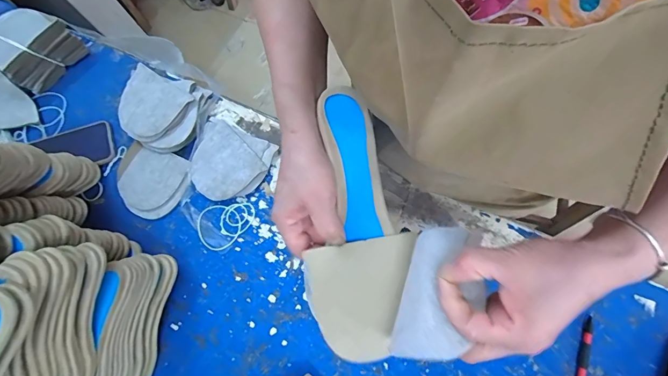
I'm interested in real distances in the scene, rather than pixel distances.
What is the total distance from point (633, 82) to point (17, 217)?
0.595 m

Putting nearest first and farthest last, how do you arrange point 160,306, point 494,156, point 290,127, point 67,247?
point 494,156
point 290,127
point 67,247
point 160,306

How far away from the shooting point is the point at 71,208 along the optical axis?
1.672 feet

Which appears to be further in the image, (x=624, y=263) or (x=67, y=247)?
(x=67, y=247)

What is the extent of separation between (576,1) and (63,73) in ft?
2.616

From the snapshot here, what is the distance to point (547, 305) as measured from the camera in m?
0.229

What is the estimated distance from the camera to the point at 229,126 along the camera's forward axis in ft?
1.945

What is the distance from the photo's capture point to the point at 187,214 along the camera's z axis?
21.98 inches

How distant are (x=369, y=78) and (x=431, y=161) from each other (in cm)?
7.7

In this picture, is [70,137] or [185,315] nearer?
[185,315]

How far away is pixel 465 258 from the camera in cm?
25.5

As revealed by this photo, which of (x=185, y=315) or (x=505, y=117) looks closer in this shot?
(x=505, y=117)

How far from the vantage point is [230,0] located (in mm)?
1524

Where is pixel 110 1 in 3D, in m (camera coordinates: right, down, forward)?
(-0.726, -0.609, 1.180)

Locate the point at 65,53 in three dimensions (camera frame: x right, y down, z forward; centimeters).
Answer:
(-47.6, -23.9, 65.1)

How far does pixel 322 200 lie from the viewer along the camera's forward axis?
12.39 inches

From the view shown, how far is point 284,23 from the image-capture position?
0.326 meters

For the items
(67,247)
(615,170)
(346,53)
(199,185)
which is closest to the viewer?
(615,170)

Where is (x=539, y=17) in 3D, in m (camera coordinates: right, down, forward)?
(0.101, -0.084, 0.165)

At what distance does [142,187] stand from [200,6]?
4.187ft

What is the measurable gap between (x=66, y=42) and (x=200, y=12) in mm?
1040

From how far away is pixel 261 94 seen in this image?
1.399 meters

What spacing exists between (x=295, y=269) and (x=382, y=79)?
351 millimetres
